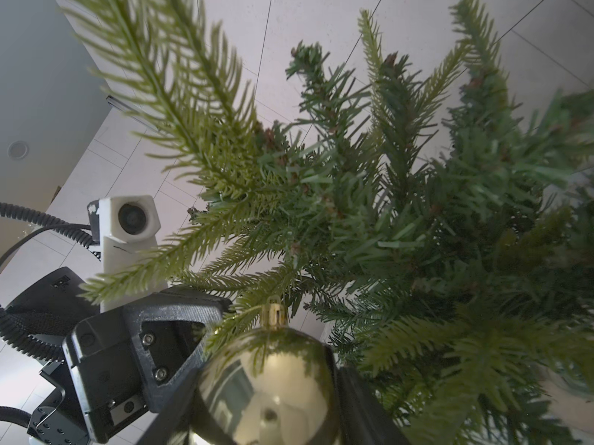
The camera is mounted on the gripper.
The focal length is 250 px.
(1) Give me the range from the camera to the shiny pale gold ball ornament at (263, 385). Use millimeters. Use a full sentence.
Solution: The shiny pale gold ball ornament at (263, 385) lies at roughly 68mm from the camera.
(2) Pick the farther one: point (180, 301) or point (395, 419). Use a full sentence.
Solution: Between point (180, 301) and point (395, 419), the one lying at greater depth is point (180, 301).
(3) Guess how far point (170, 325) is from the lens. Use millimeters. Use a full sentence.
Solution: Seen from the camera, point (170, 325) lies at a depth of 163mm.
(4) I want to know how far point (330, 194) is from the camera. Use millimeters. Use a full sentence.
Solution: Looking through the camera, point (330, 194) is about 105mm away.
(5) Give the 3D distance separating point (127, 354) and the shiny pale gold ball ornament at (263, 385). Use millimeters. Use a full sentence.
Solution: A straight line from point (127, 354) to the shiny pale gold ball ornament at (263, 385) would be 146mm long.
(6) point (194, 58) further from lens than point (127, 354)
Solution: No.
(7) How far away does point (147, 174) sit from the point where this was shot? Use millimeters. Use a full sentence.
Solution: In camera coordinates, point (147, 174) has a depth of 800mm.
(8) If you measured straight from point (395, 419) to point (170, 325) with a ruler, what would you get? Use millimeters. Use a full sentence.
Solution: From point (395, 419) to point (170, 325) it is 143mm.
